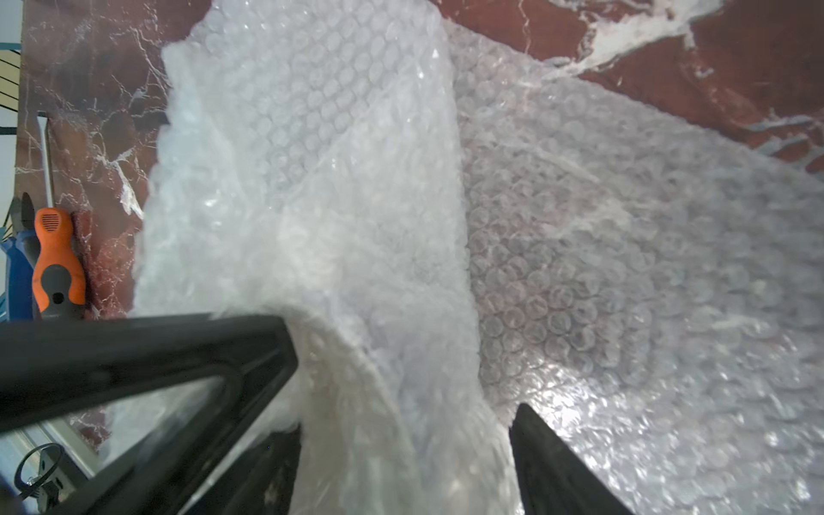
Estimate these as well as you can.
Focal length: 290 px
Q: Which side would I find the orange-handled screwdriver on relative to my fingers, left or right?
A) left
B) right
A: A) left
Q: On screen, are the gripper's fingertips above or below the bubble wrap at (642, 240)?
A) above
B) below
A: B) below
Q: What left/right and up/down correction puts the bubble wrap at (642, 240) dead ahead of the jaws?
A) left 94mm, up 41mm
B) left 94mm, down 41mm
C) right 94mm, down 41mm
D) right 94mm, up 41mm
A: D) right 94mm, up 41mm
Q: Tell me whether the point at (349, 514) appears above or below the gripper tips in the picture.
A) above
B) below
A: B) below
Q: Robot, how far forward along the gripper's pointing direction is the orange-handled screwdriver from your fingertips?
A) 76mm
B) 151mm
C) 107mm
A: B) 151mm
